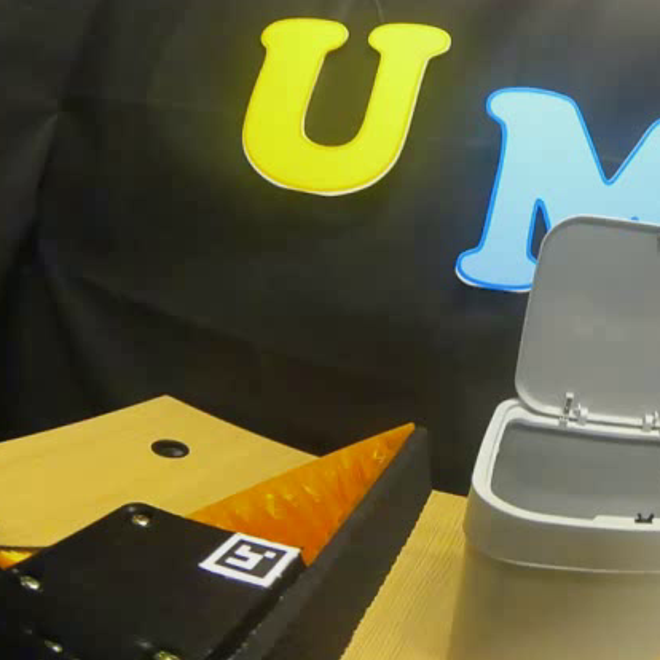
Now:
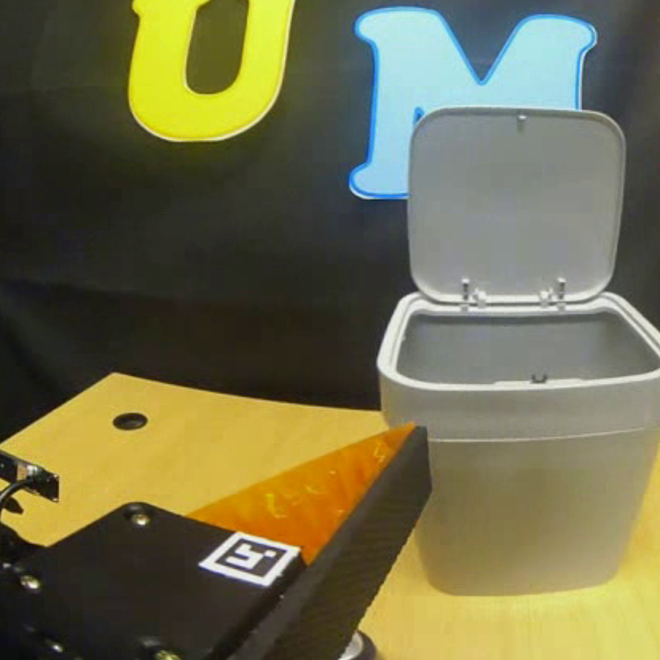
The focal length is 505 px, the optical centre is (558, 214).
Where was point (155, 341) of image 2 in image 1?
[220, 377]
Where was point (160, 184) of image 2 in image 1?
[260, 225]
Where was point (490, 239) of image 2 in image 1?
[604, 357]
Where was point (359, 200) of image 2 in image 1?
[463, 284]
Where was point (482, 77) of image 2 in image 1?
[609, 176]
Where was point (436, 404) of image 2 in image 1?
[526, 529]
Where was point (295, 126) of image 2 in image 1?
[410, 196]
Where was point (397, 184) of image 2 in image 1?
[508, 276]
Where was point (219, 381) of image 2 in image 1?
[274, 428]
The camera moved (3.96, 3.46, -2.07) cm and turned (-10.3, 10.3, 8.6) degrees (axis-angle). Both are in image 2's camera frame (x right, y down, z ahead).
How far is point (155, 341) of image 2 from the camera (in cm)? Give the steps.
Same point in image 1: (220, 377)
Lens distortion: too large to triangulate
Depth by eye ≈ 59.2 cm
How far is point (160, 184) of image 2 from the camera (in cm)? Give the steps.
Same point in image 1: (260, 225)
Lens distortion: too large to triangulate
Depth by eye ≈ 57.0 cm
